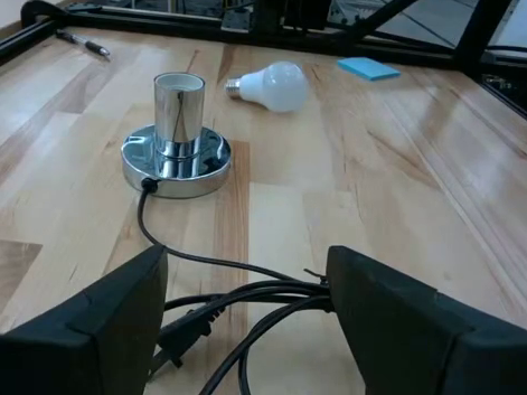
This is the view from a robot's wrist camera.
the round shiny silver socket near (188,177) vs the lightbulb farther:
the lightbulb
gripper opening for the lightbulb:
1.7 inches
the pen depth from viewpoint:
23.0 inches
